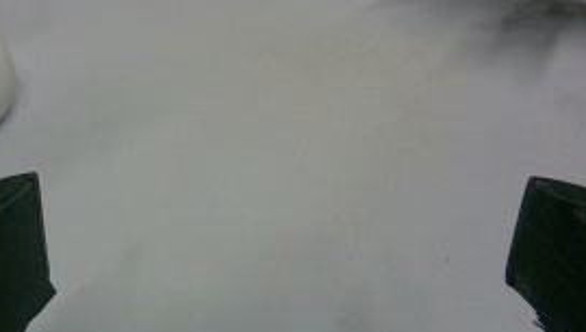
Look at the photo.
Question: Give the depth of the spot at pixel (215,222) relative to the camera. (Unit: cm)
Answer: In camera coordinates, the spot at pixel (215,222) has a depth of 20.0 cm.

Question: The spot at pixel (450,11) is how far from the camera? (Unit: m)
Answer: The range from the camera to the spot at pixel (450,11) is 0.399 m.

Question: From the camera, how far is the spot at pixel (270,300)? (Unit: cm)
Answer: The distance between the lens and the spot at pixel (270,300) is 17.5 cm.

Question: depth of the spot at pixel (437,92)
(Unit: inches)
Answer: The camera sees the spot at pixel (437,92) at a depth of 11.9 in.

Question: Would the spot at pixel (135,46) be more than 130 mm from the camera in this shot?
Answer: Yes

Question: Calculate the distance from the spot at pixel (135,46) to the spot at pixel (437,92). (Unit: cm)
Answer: Taking depth into account, the spot at pixel (135,46) and the spot at pixel (437,92) are 19.5 cm apart.

